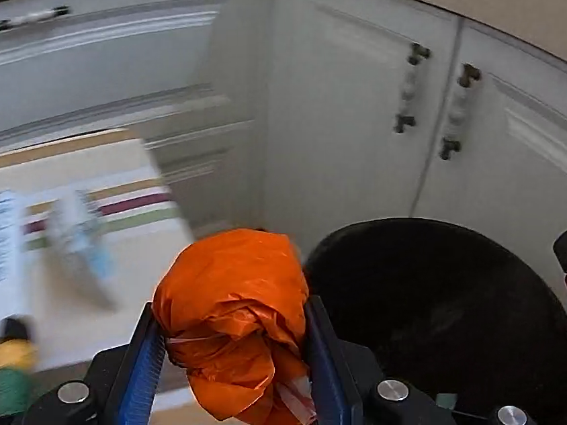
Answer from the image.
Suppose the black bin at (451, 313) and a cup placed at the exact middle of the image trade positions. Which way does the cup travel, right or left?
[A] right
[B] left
[A]
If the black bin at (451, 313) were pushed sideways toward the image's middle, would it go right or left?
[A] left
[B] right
[A]
